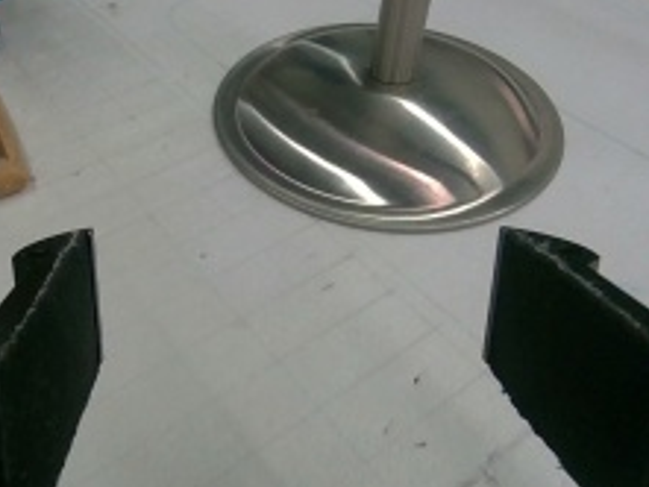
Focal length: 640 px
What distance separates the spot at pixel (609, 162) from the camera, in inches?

10.7 in

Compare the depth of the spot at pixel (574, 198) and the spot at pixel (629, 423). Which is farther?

The spot at pixel (574, 198)

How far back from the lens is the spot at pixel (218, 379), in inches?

7.4 in

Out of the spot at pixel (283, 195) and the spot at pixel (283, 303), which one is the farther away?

The spot at pixel (283, 195)

